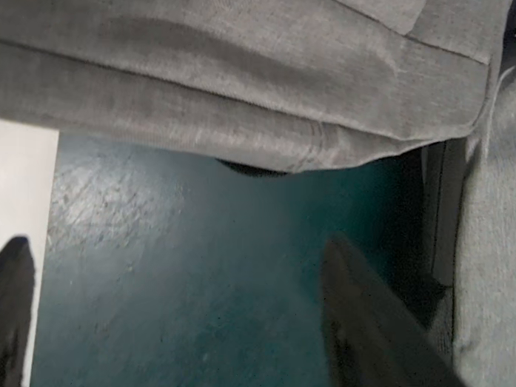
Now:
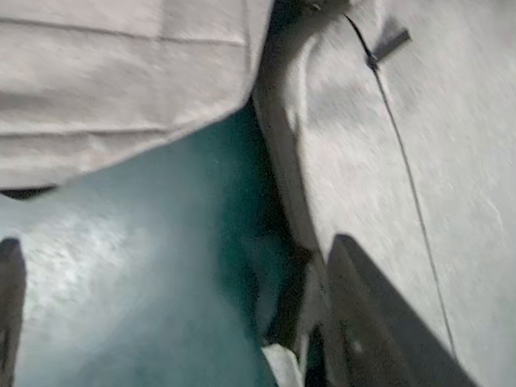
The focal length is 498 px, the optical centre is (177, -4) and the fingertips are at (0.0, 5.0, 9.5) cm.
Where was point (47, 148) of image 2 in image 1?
[306, 135]
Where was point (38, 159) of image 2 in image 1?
[300, 145]
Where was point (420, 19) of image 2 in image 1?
out of view
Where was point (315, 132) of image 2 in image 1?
[493, 170]
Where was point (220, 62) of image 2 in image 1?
[465, 80]
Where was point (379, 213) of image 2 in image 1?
out of view
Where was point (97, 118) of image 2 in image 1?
[354, 113]
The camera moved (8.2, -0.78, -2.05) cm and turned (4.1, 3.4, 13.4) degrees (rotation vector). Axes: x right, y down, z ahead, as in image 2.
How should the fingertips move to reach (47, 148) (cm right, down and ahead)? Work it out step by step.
In image 1: (306, 135)
Lens distortion: small
With the camera's turn undone = (306, 135) rotated by (-4.1, -3.4, -13.4) degrees = (310, 141)
Disparity in x = 310 − 47 = 263 px
Pixels from centre = 310 − 177 = 133 px
Depth = (focal length × move right − pixels from centre × move ahead) / disparity = (498 × 8.2 − 133 × (-2.05)) / 263 = (4083.6 − (-272.65)) / 263 = 4356.25 / 263 = 16.6 cm
Right of the camera ≈ -4.3 cm
Down from the camera ≈ 4.7 cm
Offset = (right, down, depth) − fingertips = (-4.3, 4.7, 16.6) − (0.0, 5.0, 9.5) = (-4.3, -0.3, 7.1) cm
Between the fingers? no
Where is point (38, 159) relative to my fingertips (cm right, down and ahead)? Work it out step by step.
In image 1: (300, 145)
Lens distortion: small
With the camera's turn undone = (300, 145) rotated by (-4.1, -3.4, -13.4) degrees = (307, 152)
Disparity in x = 307 − 38 = 269 px
Pixels from centre = 307 − 177 = 130 px
Depth = (focal length × move right − pixels from centre × move ahead) / disparity = (498 × 8.2 − 130 × (-2.05)) / 269 = (4083.6 − (-266.5)) / 269 = 4350.1 / 269 = 16.2 cm
Right of the camera ≈ -4.5 cm
Down from the camera ≈ 5.0 cm
Offset = (right, down, depth) − fingertips = (-4.5, 5.0, 16.2) − (0.0, 5.0, 9.5) = (-4.5, 0.0, 6.7) cm
Between the fingers? no
